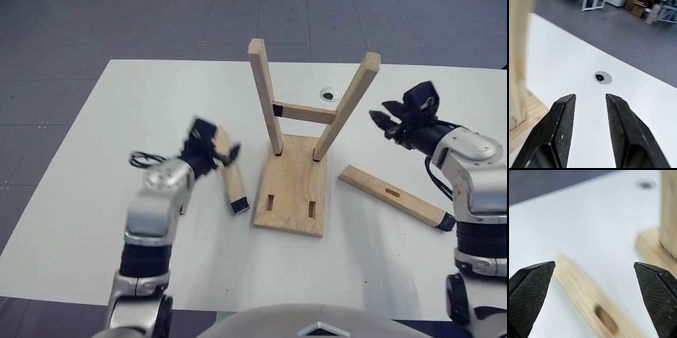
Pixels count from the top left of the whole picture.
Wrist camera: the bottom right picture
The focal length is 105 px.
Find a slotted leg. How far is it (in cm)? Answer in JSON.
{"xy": [590, 306], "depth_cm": 14.1}
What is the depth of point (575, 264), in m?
0.21
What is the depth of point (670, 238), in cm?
15.8
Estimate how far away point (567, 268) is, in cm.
19.1
